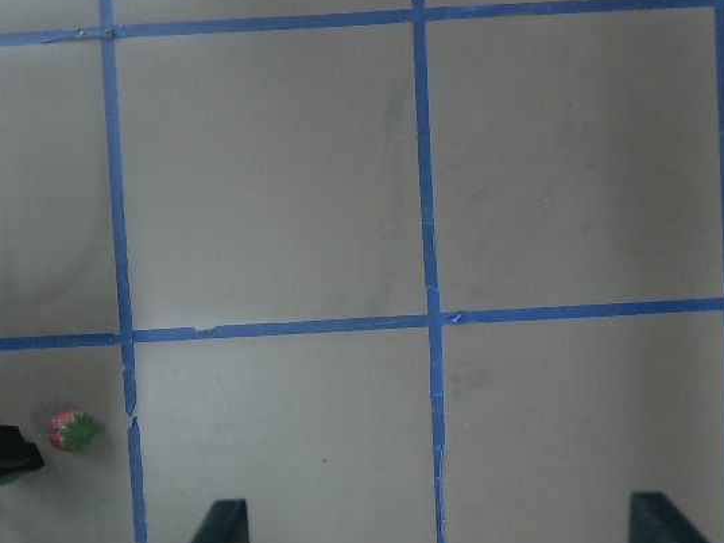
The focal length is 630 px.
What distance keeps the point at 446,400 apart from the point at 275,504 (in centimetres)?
16.0

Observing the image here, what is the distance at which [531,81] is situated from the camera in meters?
0.481

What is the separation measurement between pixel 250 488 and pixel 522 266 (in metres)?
0.279

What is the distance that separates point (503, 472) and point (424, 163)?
0.253 m

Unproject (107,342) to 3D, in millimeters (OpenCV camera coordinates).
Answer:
(-200, 56, 499)

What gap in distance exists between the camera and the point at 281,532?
0.500 m

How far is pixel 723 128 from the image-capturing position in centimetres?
47.6

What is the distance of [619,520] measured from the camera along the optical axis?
19.29 inches

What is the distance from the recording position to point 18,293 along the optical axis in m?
0.500

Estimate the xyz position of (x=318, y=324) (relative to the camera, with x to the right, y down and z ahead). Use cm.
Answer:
(-3.4, 4.1, 49.4)

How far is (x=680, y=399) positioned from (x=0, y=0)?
61.4cm

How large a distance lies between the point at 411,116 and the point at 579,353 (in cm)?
22.7

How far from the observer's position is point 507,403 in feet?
1.608

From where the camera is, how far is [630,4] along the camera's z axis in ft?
1.560

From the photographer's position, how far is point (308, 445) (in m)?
0.497

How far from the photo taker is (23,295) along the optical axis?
0.500 metres

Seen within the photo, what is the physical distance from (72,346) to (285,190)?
0.682 feet

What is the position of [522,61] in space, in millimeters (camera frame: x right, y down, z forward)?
(123, -162, 480)
